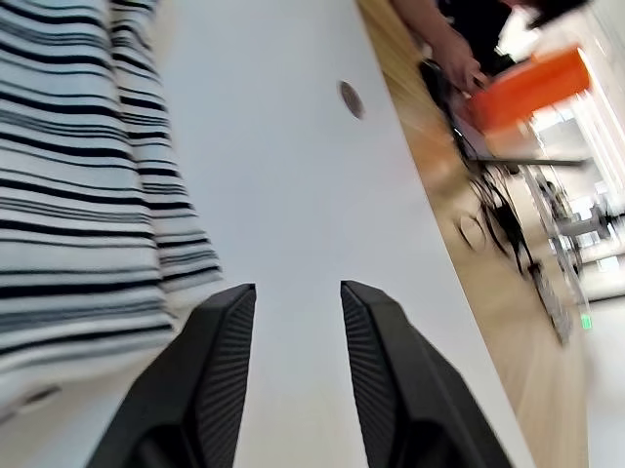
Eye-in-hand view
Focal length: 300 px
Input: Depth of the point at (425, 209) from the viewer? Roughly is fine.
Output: 15 inches, roughly.
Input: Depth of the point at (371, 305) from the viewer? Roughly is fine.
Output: 3 inches, roughly.
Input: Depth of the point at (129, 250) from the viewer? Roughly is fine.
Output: 5 inches, roughly.
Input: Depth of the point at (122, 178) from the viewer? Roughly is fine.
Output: 5 inches, roughly.
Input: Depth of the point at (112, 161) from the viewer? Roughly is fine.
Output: 5 inches, roughly.
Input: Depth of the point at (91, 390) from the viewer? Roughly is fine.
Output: 4 inches, roughly.
